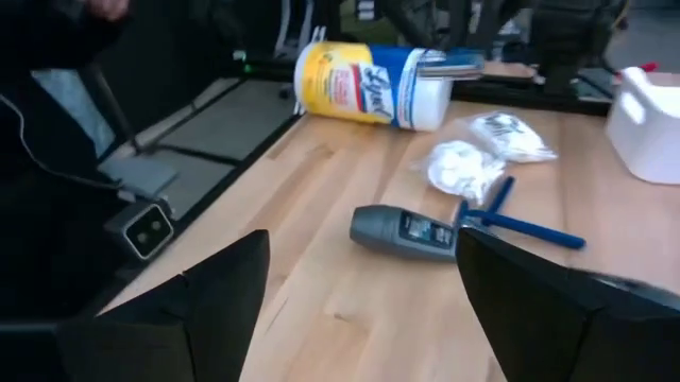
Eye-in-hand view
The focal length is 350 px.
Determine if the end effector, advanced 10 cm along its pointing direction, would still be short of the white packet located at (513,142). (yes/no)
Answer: Yes
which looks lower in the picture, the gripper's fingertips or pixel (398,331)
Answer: In the picture, pixel (398,331) appears lower than the gripper's fingertips.
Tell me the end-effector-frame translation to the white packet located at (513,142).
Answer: The gripper should go 7.7 in to the right, 1.4 in down and 11.8 in forward.
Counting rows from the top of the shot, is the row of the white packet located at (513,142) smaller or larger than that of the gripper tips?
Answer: The row number is smaller for the white packet located at (513,142).
